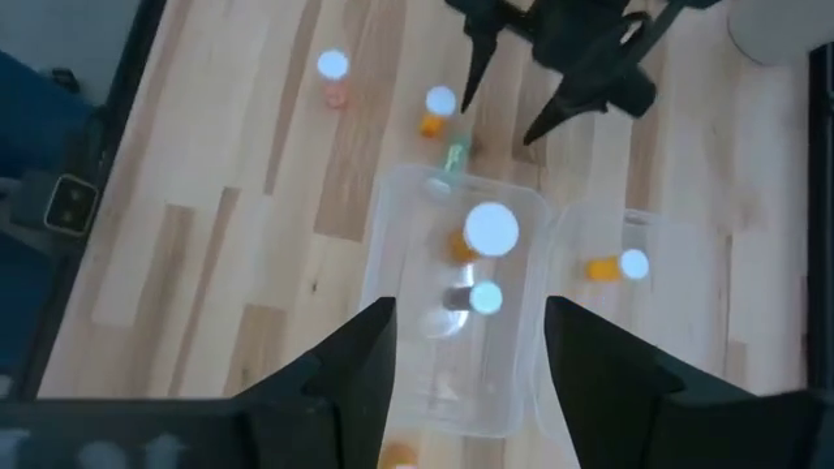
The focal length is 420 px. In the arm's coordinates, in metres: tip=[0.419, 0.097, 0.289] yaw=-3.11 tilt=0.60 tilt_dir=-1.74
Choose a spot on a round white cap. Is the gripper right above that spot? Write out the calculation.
Round white cap: pixel (632, 259)
Spot straight below the gripper: (388, 328)
Gap right in the picture ~ 0.206 m
Gap up in the picture ~ 0.058 m
Picture right, in the arm's axes = (cos(yaw), sin(yaw)) = (cos(-3.11), sin(-3.11)) = (-1.000, -0.032)
Picture up, in the arm's axes = (-sin(yaw), cos(yaw)) = (0.032, -1.000)
Move = gap right * picture right + gap up * picture up = 0.206 * (-1.000, -0.032) + 0.058 * (0.032, -1.000) = (-0.204, -0.065) m
New position = tip + move = (0.419, 0.097) + (-0.204, -0.065) = (0.215, 0.032) m
Distance to move = sqrt((-0.204)**2 + (-0.065)**2) = 0.214 m
Lined up (within 0.02 m)? 0.214 >= 0.02, so no
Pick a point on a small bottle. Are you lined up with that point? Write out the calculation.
Small bottle: pixel (334, 64)
Spot straight below the gripper: (388, 328)
Gap right in the picture ~ -0.055 m
Gap up in the picture ~ 0.217 m
Picture right, in the arm's axes = (cos(yaw), sin(yaw)) = (cos(-3.11), sin(-3.11)) = (-1.000, -0.032)
Picture up, in the arm's axes = (-sin(yaw), cos(yaw)) = (0.032, -1.000)
Move = gap right * picture right + gap up * picture up = -0.055 * (-1.000, -0.032) + 0.217 * (0.032, -1.000) = (0.062, -0.215) m
New position = tip + move = (0.419, 0.097) + (0.062, -0.215) = (0.481, -0.118) m
Distance to move = sqrt(0.062**2 + (-0.215)**2) = 0.224 m
Lined up (within 0.02 m)? 0.224 >= 0.02, so no
